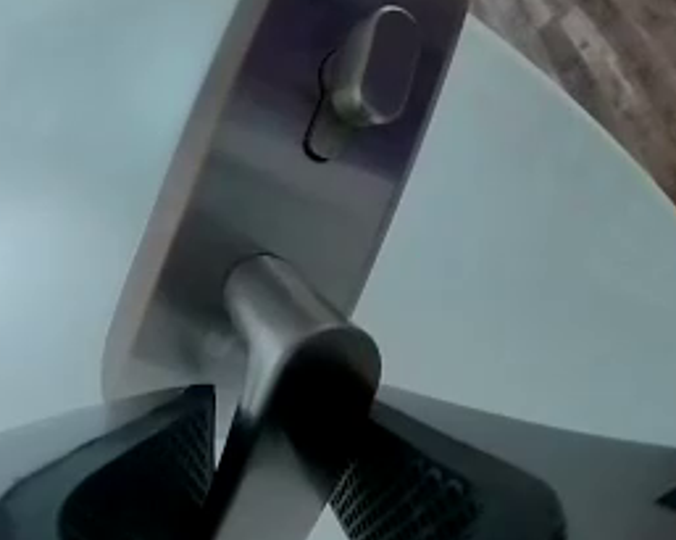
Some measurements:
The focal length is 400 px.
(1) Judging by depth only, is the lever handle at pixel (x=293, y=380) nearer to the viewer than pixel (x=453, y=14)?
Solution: Yep.
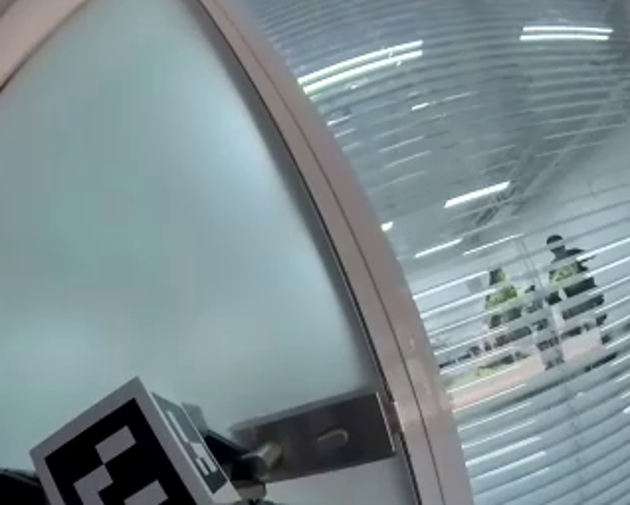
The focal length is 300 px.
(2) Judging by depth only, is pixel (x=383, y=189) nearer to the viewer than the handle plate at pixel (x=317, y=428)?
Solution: Nope.
